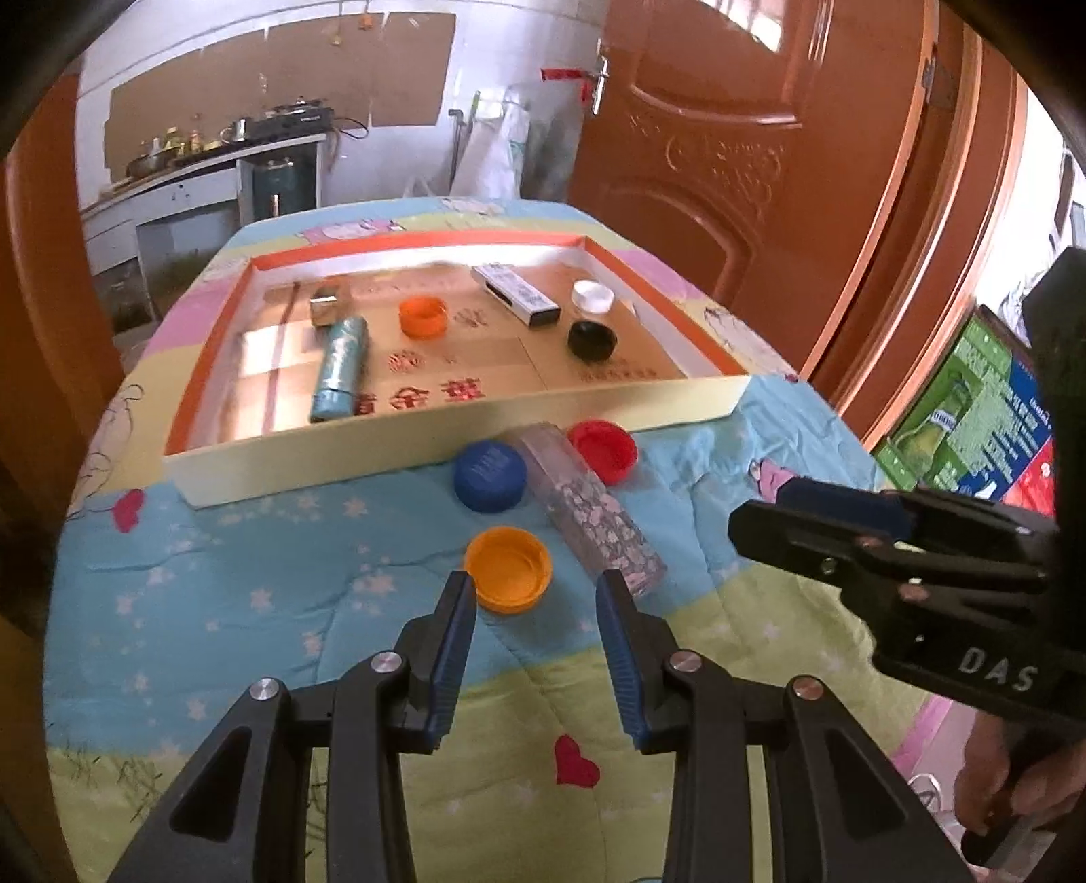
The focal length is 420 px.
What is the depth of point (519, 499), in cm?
16.9
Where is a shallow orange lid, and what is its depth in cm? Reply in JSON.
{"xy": [507, 562], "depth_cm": 14.6}
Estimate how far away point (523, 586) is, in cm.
14.2
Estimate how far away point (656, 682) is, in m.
0.074
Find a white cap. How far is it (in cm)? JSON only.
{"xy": [594, 299], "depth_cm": 27.7}
